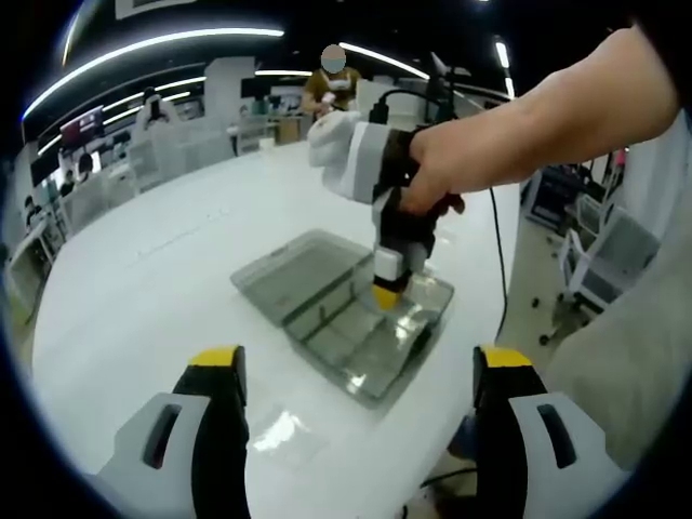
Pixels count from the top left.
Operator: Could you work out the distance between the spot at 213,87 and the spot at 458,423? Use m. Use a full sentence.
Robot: The estimated distance from the spot at 458,423 to the spot at 213,87 is 5.404m.
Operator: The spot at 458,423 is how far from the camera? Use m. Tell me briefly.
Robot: From the lens, the spot at 458,423 is about 0.162m away.
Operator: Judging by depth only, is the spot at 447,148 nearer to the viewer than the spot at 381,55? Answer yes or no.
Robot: yes
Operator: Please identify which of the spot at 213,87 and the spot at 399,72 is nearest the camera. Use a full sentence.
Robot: Out of the spot at 213,87 and the spot at 399,72, closest to the camera is the spot at 213,87.
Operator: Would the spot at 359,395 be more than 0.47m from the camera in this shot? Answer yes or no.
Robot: no
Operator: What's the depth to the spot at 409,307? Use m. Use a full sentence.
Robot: Seen from the camera, the spot at 409,307 lies at a depth of 0.285m.
